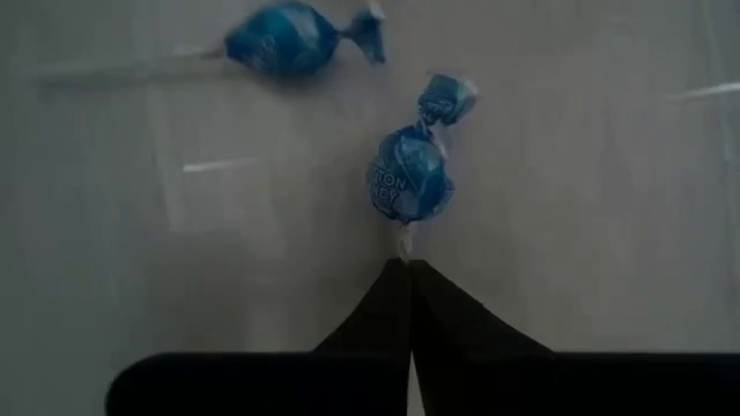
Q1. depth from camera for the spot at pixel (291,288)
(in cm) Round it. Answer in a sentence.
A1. Measured from the camera, the spot at pixel (291,288) is 10 cm away.

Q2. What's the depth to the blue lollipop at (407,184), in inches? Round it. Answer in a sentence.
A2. The blue lollipop at (407,184) is at a depth of 3 in.

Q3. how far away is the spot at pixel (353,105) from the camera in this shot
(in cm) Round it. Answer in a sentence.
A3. In this image, the depth of the spot at pixel (353,105) is roughly 10 cm.

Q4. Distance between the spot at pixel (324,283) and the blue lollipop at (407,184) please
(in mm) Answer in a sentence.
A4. The Euclidean distance from the spot at pixel (324,283) to the blue lollipop at (407,184) measures 37 mm.

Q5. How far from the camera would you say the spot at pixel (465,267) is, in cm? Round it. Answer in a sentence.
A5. The spot at pixel (465,267) appears at a camera distance of 11 cm.

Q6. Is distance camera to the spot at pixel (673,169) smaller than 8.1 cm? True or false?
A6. false

